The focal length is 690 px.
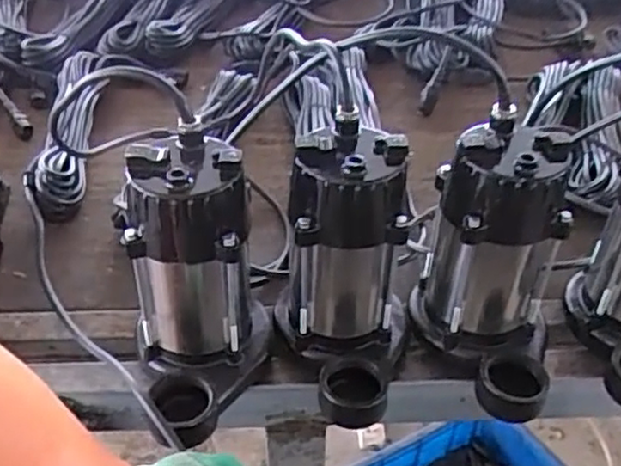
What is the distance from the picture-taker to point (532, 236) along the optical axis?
53.1 centimetres

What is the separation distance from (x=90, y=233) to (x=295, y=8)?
1.933ft

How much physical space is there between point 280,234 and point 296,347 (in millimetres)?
189

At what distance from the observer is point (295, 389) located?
1.967ft

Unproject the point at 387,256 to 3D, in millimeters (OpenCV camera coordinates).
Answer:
(60, 18, 539)

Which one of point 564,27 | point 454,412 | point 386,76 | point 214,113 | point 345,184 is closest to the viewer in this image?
point 345,184

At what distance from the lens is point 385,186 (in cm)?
50.1

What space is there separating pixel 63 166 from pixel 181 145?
0.963ft

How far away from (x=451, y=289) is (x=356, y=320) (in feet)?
0.284

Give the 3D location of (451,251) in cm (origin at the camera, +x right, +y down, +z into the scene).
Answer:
(11.8, 1.6, 58.2)

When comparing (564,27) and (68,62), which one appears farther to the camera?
(564,27)

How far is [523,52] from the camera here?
1105 millimetres

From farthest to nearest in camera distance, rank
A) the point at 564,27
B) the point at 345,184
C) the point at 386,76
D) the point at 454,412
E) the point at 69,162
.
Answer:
the point at 564,27, the point at 386,76, the point at 69,162, the point at 454,412, the point at 345,184

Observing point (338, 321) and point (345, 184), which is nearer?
point (345, 184)

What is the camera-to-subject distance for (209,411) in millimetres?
532

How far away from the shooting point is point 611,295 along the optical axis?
2.013ft

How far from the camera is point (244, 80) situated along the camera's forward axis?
2.967 feet

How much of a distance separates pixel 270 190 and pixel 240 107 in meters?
0.123

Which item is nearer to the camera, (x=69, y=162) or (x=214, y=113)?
(x=69, y=162)

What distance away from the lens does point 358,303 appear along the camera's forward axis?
0.573m

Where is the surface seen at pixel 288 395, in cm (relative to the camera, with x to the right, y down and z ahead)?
(-2.0, 14.2, 60.3)

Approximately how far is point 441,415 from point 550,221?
0.700 feet

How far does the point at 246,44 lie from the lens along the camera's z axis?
102.6cm
